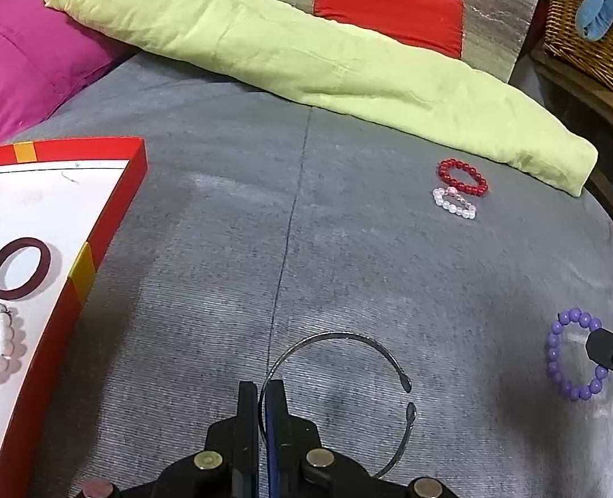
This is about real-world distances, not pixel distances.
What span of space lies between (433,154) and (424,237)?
0.602ft

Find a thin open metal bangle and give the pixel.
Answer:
(360, 349)

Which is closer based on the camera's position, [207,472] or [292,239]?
[207,472]

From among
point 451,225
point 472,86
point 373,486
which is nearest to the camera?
point 373,486

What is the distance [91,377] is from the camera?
14.0 cm

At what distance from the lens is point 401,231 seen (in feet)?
0.896

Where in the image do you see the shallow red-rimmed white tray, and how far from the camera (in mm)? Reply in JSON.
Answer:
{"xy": [110, 221], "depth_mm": 196}

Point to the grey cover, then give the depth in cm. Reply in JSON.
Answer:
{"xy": [232, 252], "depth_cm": 21.9}

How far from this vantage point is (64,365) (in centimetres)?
13.9

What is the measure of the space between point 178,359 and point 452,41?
0.990 meters

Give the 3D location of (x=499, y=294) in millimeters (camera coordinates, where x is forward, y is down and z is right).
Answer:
(248, 30, 155)

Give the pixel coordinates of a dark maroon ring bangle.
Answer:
(19, 268)

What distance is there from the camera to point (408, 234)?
10.71 inches

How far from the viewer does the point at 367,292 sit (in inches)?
8.57

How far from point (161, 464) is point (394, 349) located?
138mm

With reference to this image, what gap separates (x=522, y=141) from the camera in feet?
1.454

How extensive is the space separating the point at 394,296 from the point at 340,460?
156mm

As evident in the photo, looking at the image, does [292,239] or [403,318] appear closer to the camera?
[403,318]

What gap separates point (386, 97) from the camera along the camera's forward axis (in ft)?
1.414

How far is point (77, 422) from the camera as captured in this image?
4.82 inches

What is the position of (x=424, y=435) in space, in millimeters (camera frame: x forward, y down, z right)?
(158, 94, 66)
